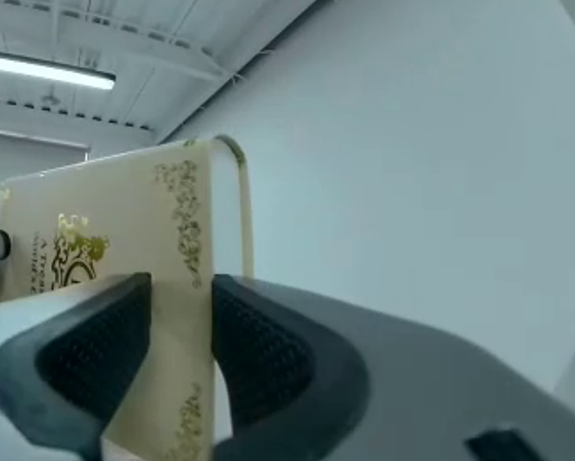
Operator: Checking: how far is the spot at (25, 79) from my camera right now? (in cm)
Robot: 161.3 cm
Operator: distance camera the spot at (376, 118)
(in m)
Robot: 1.398 m
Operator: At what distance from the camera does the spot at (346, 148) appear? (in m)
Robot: 1.546 m
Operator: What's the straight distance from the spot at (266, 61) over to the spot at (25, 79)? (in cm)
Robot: 263.8 cm
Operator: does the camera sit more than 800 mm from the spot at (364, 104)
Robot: yes
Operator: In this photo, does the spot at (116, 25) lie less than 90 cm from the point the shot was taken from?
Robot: no
